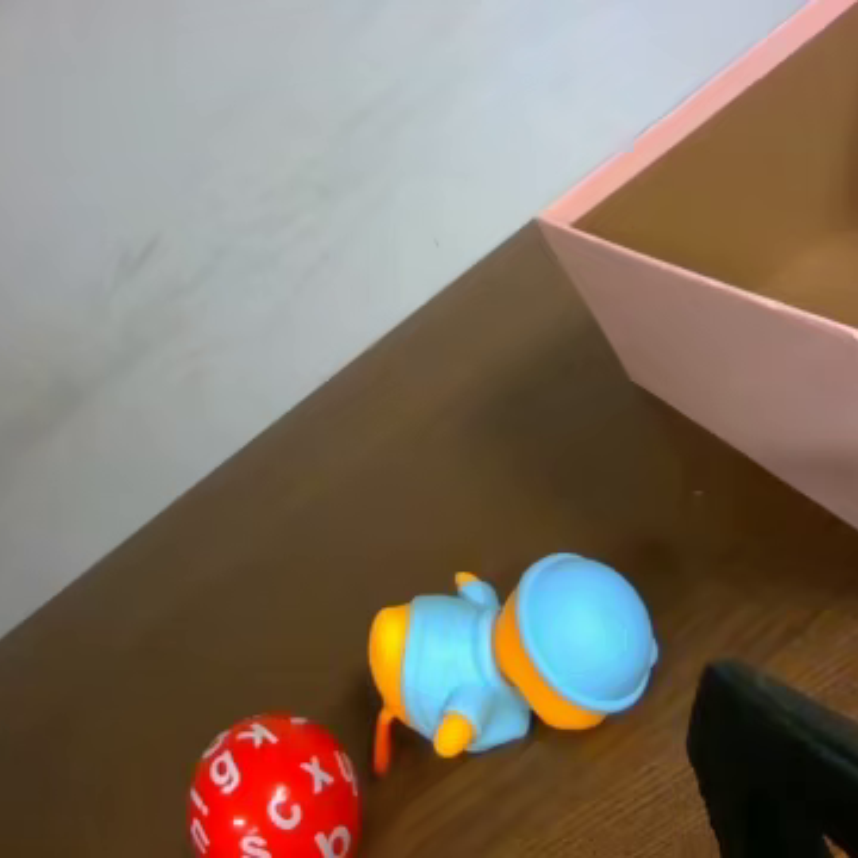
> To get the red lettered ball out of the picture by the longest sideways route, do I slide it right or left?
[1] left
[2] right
[2] right
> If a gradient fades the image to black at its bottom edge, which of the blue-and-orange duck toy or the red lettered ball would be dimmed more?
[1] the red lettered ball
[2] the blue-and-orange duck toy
[1] the red lettered ball
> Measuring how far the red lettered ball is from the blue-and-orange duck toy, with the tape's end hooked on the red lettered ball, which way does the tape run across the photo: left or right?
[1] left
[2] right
[2] right
